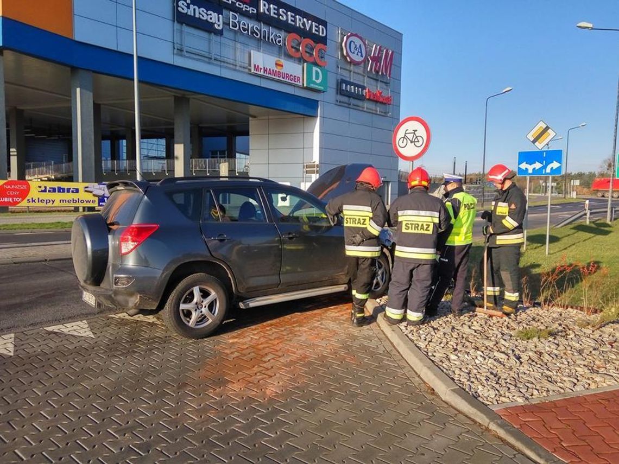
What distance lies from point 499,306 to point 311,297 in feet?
8.42

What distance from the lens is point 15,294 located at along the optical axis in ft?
23.3

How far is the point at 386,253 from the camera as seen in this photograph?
677 cm

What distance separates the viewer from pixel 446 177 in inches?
243

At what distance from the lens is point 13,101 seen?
106ft

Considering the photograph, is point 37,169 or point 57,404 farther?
point 37,169

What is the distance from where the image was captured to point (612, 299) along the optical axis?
21.4ft

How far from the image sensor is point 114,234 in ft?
16.0

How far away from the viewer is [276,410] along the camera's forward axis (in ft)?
11.6

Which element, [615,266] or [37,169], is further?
[37,169]

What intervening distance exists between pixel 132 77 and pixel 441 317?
69.5ft

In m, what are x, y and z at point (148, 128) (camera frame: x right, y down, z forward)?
(-15.33, -9.88, 44.47)

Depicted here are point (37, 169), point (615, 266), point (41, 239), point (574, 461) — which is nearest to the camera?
point (574, 461)

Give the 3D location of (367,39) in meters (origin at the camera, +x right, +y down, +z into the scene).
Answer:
(4.17, -13.77, 33.34)

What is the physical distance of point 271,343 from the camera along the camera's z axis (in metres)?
4.96

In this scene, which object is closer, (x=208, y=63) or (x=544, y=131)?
(x=544, y=131)

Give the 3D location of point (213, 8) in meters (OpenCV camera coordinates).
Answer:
(-4.99, -11.59, 24.19)

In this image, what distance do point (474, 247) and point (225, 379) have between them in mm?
10217

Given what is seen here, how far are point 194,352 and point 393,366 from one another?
1981 mm

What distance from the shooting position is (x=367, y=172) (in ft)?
18.3

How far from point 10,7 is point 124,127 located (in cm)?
2718

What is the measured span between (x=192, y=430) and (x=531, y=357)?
312 cm

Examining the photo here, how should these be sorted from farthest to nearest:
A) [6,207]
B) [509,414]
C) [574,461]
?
[6,207], [509,414], [574,461]
